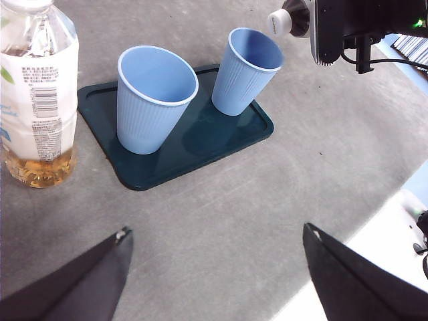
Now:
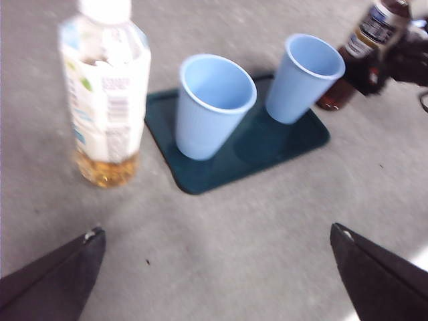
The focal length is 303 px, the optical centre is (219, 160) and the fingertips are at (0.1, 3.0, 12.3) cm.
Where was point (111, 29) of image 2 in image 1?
[34, 16]
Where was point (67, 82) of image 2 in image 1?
out of view
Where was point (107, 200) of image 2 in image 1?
[41, 201]
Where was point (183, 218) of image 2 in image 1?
[127, 215]
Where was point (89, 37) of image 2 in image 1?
[11, 25]
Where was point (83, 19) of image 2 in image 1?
[3, 5]
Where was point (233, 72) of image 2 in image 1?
[173, 63]
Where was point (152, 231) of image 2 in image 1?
[93, 231]
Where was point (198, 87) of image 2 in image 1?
[138, 79]
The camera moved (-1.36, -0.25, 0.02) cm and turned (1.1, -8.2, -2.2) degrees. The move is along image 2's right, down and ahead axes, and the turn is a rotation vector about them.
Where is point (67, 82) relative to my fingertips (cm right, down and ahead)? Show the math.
Match in image 1: out of view, so can't triangulate
Depth ≈ 23.2 cm
Right of the camera = (x - centre x) · depth / focal length = (67 - 219) · 23.2 / 303 = -11.6 cm
Down from the camera = (y - centre y) · depth / focal length = (82 - 160) · 23.2 / 303 = -6.0 cm
Offset = (right, down, depth) - fingertips = (-11.6, -6.0, 23.2) - (0.1, 3.0, 12.3) = (-11.7, -9.0, 10.9) cm
Between the fingers? no
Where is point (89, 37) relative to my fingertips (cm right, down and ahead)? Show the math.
Match in image 1: (11, 25)
Lens distortion: small, but the shift is too small to rely on once the turn is undone
Depth ≈ 20.4 cm
Right of the camera ≈ -8.6 cm
Down from the camera ≈ -8.3 cm
Offset = (right, down, depth) - fingertips = (-8.6, -8.3, 20.4) - (0.1, 3.0, 12.3) = (-8.7, -11.3, 8.1) cm
Between the fingers? no
